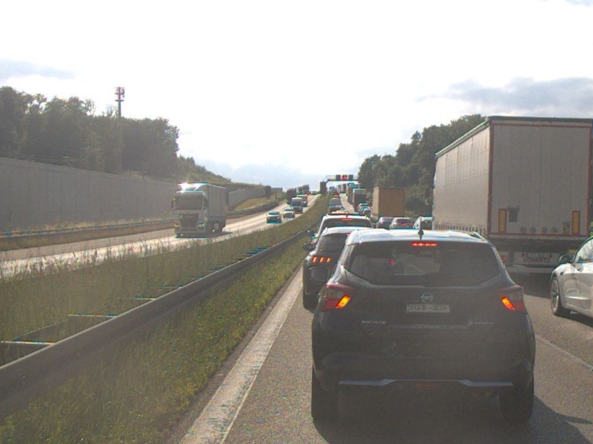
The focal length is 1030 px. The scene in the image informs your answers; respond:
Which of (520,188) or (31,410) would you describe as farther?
(520,188)

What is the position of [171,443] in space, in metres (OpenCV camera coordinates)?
(-0.89, 1.50, 7.38)

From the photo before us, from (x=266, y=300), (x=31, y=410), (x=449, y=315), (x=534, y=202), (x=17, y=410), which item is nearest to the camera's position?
(x=17, y=410)

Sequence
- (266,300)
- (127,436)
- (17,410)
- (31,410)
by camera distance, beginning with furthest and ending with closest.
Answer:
(266,300) → (127,436) → (31,410) → (17,410)

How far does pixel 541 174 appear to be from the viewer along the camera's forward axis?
976 inches

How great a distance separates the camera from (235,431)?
299 inches

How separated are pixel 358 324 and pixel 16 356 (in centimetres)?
236

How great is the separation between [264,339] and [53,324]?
5542mm

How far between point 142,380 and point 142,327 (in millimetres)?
2032

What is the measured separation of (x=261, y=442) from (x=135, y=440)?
0.89m

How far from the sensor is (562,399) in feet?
29.4

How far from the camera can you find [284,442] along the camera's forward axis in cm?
736

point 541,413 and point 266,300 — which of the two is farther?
point 266,300

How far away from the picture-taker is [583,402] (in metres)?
8.72

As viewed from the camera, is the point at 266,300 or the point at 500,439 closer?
the point at 500,439

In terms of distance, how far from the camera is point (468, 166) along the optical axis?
2938 cm

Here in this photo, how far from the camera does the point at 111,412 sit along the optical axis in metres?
6.74

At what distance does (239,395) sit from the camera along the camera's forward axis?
9.10m

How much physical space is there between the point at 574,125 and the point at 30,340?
19.4 meters

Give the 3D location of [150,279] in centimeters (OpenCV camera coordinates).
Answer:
(-175, 66, 1247)

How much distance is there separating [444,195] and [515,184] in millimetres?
10428

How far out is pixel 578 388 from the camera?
9630 mm

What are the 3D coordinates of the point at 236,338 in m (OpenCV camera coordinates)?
(-0.74, 1.39, 12.93)
